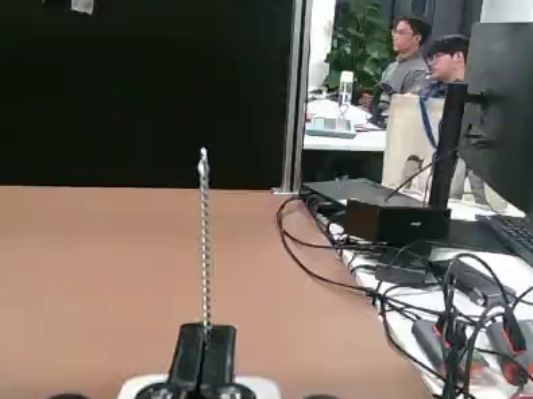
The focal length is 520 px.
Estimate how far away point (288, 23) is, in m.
1.267
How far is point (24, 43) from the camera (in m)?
1.217
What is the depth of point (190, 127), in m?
1.307
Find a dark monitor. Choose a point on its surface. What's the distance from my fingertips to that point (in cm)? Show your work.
Where the fingertips would meet: pixel (210, 352), depth: about 15.6 cm
Dark monitor: pixel (514, 58), depth: about 96.4 cm
Ahead = object depth - fingertip depth = 96.4 - 15.6 = 80.8 cm
Right of the fingertips: about 52.0 cm
Down from the fingertips: about -26.1 cm
Straight-line distance = sqrt(ahead^2 + right^2 + down^2) = sqrt(80.8^2 + 52.0^2 + (-26.1)^2) = 99.6 cm
